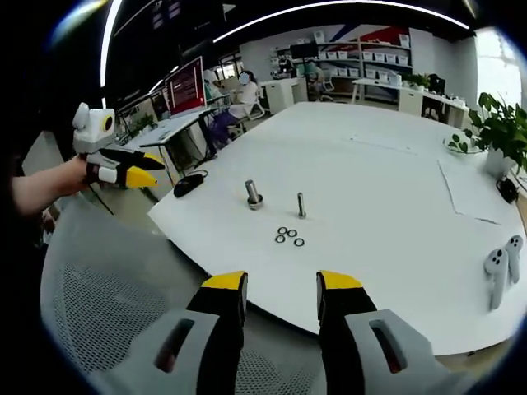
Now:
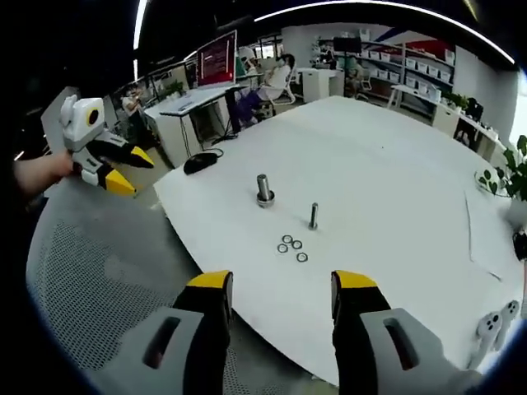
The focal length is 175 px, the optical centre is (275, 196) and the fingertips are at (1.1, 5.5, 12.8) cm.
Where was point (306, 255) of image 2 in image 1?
[303, 240]
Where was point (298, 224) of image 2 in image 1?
[289, 216]
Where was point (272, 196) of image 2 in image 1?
[261, 198]
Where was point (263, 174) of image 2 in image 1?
[249, 180]
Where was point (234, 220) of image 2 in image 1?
[231, 226]
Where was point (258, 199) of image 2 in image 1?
[248, 203]
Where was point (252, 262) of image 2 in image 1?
[255, 257]
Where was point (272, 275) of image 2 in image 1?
[276, 263]
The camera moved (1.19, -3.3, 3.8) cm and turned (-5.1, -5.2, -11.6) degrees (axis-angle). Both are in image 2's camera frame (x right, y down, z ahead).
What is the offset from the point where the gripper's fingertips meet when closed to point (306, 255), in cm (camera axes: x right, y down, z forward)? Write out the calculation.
Match in image 1: (303, 240)
Lens distortion: too large to triangulate
Estimated depth ≈ 26.6 cm
Right of the camera ≈ 5.0 cm
Down from the camera ≈ 9.5 cm
Offset = (right, down, depth) − fingertips = (5.0, 9.5, 26.6) − (1.1, 5.5, 12.8) = (3.9, 4.0, 13.8) cm
If I closed now, would that point be between the fingertips? no
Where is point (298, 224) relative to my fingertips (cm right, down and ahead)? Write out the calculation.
Match in image 1: (289, 216)
Lens distortion: small
Without the rotation = (289, 216) rotated by (5.1, 5.2, 11.6) degrees = (302, 205)
Disparity in y = 205 − 224 = -19 px
Pixels from centre = 205 − 196 = 9 px
Depth = (focal length × move down − pixels from centre × move ahead) / disparity = (175 × (-3.3) − 9 × 3.8) / (-19) = (-577.5 − 34.2) / (-19) = -611.7 / (-19) = 32.2 cm
Right of the camera = (x − centre x) × depth / focal length = (298 − 275) × 32.2 / 175 = 4.2 cm
Down from the camera = (y − centre y) × depth / focal length = (224 − 196) × 32.2 / 175 = 5.2 cm
Offset = (right, down, depth) − fingertips = (4.2, 5.2, 32.2) − (1.1, 5.5, 12.8) = (3.1, -0.3, 19.4) cm
If I closed now, would that point be between the fingertips? no
